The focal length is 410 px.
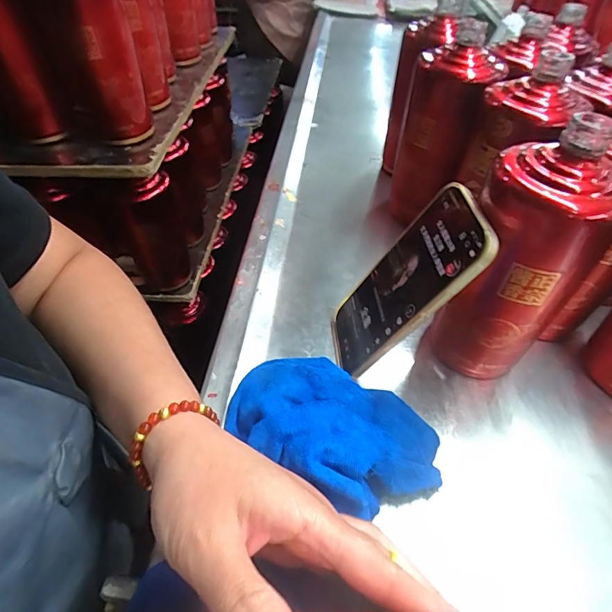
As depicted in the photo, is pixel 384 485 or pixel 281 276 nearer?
pixel 384 485

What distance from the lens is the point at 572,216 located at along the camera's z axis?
0.226 meters

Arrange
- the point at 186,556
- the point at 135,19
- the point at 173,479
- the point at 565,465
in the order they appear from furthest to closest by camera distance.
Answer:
the point at 135,19
the point at 565,465
the point at 173,479
the point at 186,556

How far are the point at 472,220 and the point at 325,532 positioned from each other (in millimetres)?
196

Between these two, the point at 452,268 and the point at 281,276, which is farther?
the point at 281,276

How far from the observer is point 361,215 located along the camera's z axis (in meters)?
0.498

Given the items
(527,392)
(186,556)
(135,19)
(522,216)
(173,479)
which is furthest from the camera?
(135,19)

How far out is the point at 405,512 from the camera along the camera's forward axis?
0.292 metres

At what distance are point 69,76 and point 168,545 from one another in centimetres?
48.4

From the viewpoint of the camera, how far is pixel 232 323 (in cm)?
37.4

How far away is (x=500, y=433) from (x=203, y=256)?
52.3 cm

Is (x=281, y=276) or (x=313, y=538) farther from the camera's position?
(x=281, y=276)

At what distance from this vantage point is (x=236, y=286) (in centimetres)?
40.1

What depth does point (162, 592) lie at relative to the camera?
0.206 metres

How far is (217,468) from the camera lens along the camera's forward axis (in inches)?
7.40

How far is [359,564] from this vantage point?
17.5cm

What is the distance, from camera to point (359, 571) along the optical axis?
0.174 meters

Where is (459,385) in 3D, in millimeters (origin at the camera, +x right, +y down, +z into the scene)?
(128, 66, 342)

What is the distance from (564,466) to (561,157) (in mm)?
214

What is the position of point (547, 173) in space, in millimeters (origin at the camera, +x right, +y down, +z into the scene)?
(138, -76, 234)

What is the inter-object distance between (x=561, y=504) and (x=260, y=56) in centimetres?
134.9

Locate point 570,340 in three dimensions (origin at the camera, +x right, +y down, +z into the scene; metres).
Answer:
(0.239, 0.031, 0.370)

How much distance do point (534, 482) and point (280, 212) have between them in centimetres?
36.0
